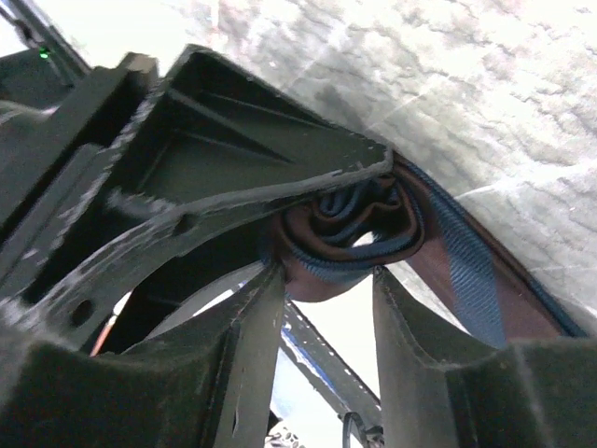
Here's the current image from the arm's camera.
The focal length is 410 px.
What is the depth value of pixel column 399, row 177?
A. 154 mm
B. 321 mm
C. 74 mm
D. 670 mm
A

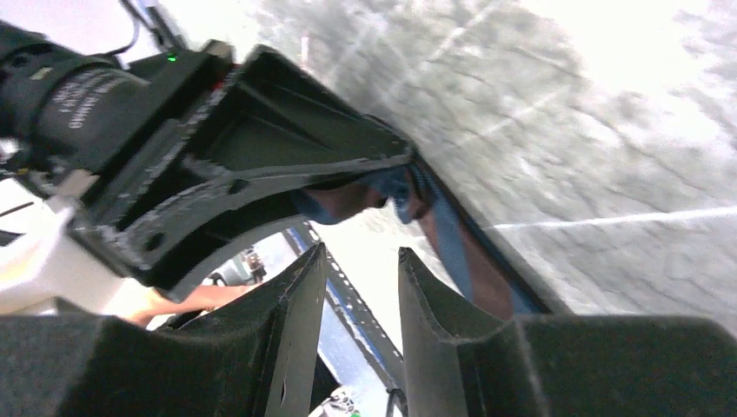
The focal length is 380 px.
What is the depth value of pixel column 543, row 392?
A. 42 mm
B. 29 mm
B

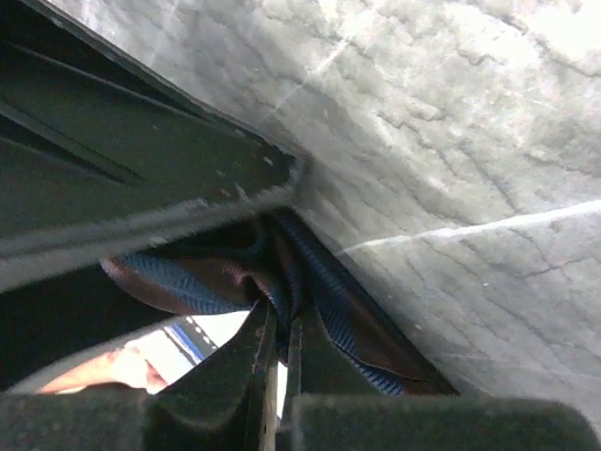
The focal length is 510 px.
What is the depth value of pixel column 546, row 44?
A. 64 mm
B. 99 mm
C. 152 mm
A

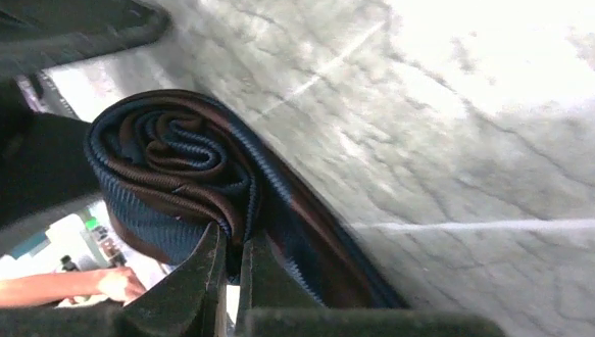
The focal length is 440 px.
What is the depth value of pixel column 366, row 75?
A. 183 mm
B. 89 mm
B

